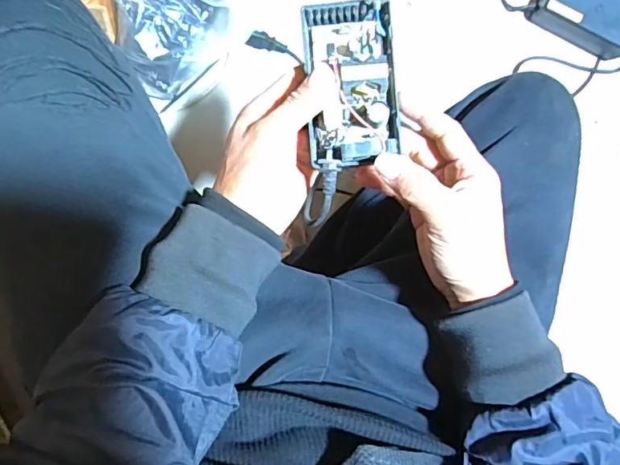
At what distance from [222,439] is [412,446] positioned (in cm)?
13.7

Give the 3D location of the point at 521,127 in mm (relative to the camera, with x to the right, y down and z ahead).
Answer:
(200, -99, 459)

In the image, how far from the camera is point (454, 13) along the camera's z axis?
81.3cm

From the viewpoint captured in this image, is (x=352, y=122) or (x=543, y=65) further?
(x=543, y=65)

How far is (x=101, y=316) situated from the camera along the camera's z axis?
0.32 m

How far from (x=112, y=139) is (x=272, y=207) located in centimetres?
12.6

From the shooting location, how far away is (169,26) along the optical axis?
68.6 centimetres

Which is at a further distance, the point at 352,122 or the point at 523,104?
the point at 523,104

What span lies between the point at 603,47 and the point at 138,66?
0.74m

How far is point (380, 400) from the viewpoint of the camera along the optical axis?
1.339 feet

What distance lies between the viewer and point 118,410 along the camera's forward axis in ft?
1.03

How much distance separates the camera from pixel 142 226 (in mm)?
370

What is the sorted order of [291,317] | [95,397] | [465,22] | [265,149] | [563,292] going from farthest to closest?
[563,292]
[465,22]
[291,317]
[265,149]
[95,397]

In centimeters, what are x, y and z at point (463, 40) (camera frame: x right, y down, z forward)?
(26.4, -33.0, 83.0)

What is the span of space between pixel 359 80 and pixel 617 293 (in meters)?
0.84

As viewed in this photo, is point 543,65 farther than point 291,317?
Yes

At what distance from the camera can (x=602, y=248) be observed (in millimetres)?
930

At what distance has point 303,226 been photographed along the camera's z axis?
2.639 ft

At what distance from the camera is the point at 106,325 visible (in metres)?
0.32

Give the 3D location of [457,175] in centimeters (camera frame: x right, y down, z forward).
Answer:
(11.0, -4.2, 36.3)

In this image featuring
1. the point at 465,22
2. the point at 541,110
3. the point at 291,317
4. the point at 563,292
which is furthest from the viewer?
the point at 563,292

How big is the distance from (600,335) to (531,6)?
628mm

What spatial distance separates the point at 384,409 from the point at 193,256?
0.651 ft
